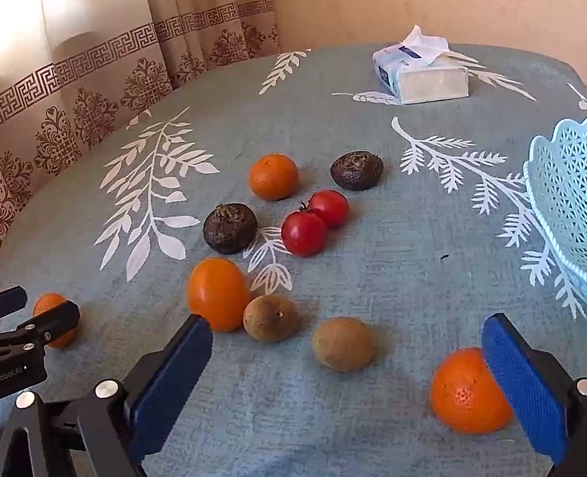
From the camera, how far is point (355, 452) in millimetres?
119

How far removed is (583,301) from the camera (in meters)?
0.14

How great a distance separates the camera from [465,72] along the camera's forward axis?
1.089 ft

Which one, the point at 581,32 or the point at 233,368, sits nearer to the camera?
the point at 233,368

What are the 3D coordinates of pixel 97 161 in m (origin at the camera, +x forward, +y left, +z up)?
(0.438, 0.300, 0.110)

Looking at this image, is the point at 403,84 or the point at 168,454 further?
the point at 403,84

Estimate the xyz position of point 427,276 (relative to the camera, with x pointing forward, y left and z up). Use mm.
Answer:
(183, -77, -23)

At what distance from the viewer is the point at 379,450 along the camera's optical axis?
11.7 centimetres

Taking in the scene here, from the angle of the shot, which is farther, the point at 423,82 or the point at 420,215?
the point at 423,82

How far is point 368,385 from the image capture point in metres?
0.14

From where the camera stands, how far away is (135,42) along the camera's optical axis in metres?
0.57

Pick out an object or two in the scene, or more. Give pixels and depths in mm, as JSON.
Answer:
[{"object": "tissue box", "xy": [421, 77], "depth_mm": 340}]

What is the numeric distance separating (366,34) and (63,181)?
1061 millimetres

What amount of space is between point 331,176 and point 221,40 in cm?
76.6

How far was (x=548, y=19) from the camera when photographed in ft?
2.34

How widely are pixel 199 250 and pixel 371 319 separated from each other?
14.1cm

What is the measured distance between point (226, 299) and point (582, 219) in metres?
0.24

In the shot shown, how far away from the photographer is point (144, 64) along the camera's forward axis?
609mm
